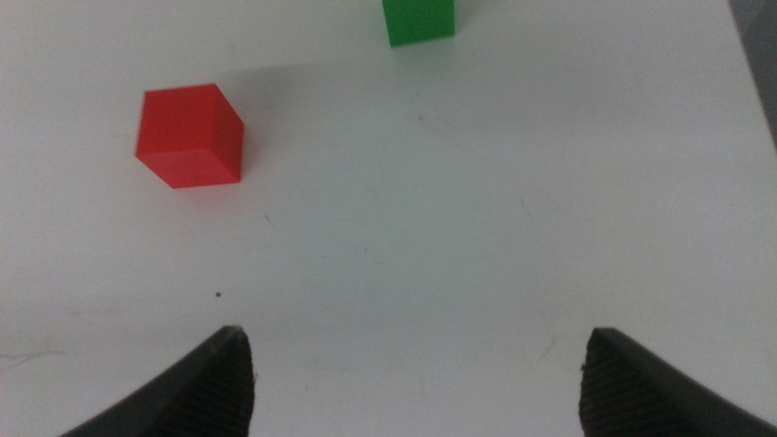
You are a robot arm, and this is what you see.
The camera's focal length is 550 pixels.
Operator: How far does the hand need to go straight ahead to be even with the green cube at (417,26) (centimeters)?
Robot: 32.9 centimeters
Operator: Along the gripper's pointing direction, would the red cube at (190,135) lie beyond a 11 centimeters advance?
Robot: yes
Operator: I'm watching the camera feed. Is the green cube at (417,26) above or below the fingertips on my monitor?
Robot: above
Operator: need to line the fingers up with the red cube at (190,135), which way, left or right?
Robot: left
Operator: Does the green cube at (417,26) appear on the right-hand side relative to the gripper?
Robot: yes
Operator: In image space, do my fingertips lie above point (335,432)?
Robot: yes
